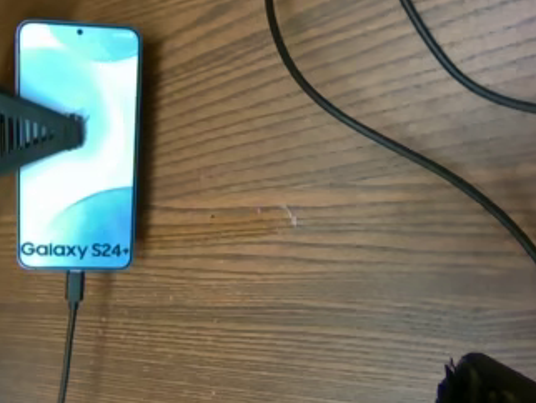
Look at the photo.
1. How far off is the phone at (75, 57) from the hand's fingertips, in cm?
27.6 centimetres
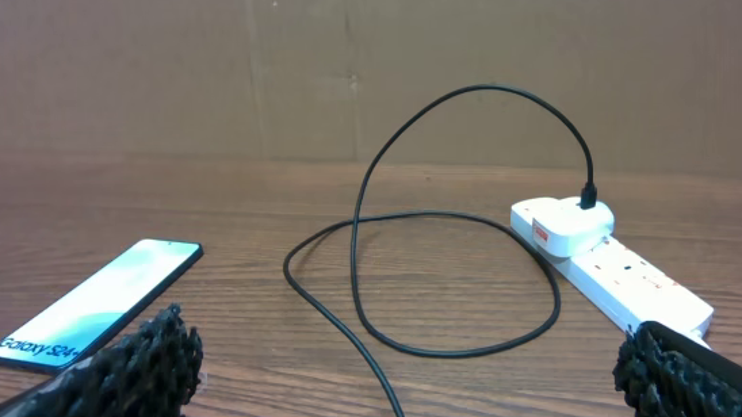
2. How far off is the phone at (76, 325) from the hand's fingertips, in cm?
37.9 centimetres
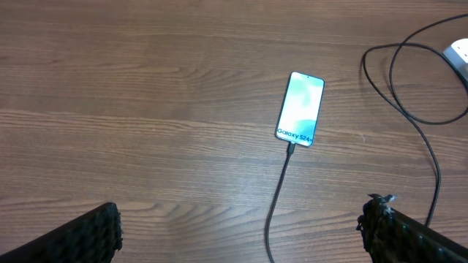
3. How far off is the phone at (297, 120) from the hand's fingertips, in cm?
41.2 centimetres
